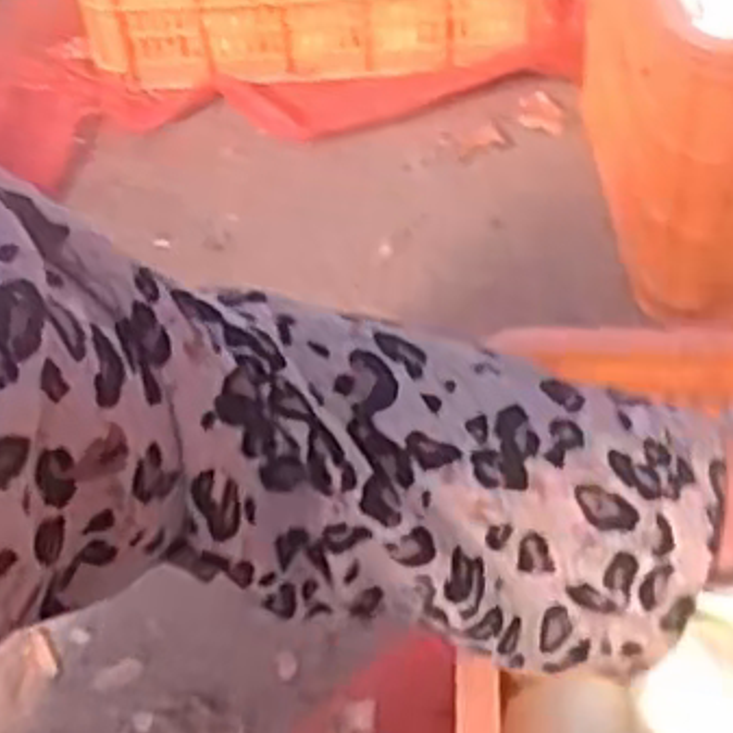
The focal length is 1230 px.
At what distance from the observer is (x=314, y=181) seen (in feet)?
4.04

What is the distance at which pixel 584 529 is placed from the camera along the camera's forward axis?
0.45 m

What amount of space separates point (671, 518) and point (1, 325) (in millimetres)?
274

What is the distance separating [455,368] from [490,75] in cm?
87.4

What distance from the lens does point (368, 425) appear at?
403 mm

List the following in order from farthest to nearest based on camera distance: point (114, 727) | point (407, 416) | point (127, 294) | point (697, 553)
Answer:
1. point (114, 727)
2. point (697, 553)
3. point (407, 416)
4. point (127, 294)

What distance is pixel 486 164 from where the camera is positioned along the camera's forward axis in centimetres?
120.4

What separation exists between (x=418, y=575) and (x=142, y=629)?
0.52m

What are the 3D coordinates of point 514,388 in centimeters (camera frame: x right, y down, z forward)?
(5.1, 0.6, 43.7)

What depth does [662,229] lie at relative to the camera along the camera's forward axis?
100.2 centimetres

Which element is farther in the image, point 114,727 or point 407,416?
point 114,727

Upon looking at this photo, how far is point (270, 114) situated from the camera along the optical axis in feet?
4.02

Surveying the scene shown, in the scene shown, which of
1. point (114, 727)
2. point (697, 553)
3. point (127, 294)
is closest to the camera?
point (127, 294)

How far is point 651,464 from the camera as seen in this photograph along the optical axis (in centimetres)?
44.8

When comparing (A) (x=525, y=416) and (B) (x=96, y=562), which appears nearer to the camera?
(B) (x=96, y=562)

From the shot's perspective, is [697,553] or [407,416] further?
[697,553]

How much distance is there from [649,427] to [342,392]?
128 mm

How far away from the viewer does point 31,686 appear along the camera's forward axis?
0.87m

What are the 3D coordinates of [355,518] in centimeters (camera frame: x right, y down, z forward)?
(-0.4, 4.6, 39.3)

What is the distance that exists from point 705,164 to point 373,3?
0.45 m

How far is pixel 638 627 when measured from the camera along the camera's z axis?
1.567 ft

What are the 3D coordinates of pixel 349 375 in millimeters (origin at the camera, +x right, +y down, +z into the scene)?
(-6, 2, 401)

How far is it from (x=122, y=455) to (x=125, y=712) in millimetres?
592
